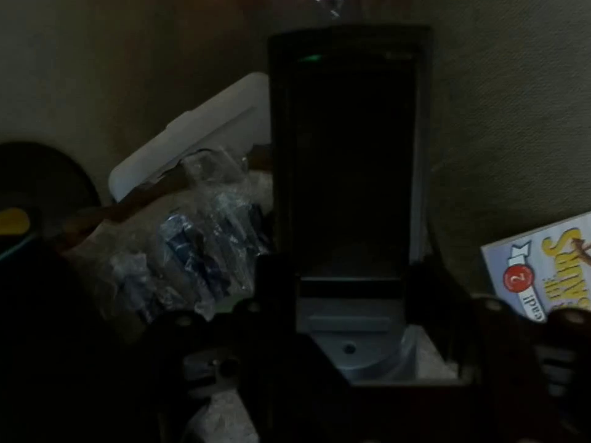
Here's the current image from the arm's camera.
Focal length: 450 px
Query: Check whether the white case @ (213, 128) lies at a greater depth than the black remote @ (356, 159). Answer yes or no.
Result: yes
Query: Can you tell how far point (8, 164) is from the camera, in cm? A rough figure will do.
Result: It's roughly 101 cm from the lens.
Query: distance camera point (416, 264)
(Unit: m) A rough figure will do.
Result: I'd estimate 0.16 m.
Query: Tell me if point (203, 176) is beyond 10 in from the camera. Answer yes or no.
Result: yes
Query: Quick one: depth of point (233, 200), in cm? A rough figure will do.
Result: I'd estimate 50 cm.
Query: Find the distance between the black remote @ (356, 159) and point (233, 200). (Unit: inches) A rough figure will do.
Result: They're about 14 in apart.
